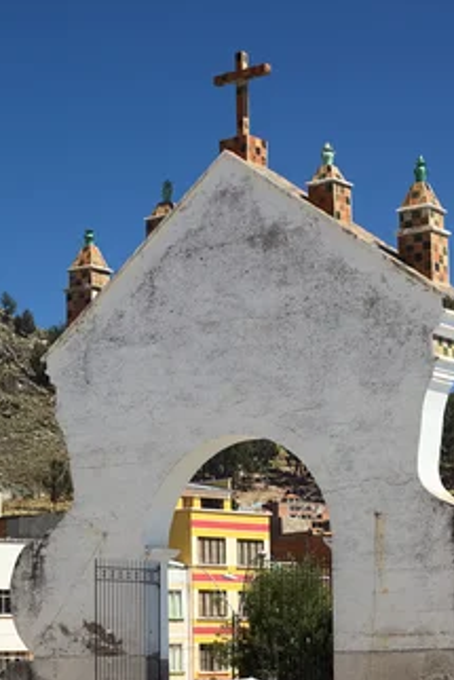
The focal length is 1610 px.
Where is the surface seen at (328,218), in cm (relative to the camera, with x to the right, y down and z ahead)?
(138, -165, 2215)

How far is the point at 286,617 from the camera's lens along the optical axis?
5675 cm

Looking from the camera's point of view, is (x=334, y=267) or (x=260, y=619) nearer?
(x=334, y=267)

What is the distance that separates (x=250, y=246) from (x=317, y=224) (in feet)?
3.75

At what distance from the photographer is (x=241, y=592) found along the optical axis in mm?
62939

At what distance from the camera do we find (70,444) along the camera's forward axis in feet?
80.3

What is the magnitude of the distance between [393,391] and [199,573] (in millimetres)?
44748

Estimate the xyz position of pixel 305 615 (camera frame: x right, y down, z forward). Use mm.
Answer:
(2758, 9703, 56493)

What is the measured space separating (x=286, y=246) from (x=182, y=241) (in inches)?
71.9

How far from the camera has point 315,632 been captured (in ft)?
185

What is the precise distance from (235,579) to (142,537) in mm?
43716

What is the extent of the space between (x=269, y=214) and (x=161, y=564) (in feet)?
17.6

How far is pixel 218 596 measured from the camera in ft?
215

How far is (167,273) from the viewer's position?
23.7 meters

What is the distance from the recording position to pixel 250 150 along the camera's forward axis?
23887mm

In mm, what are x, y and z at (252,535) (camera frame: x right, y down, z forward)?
(1077, 8265, 68017)

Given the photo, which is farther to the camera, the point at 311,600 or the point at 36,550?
the point at 311,600

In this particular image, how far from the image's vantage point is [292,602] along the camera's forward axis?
57127 millimetres

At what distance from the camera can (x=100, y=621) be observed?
23.8m

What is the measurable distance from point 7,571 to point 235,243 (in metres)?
34.7
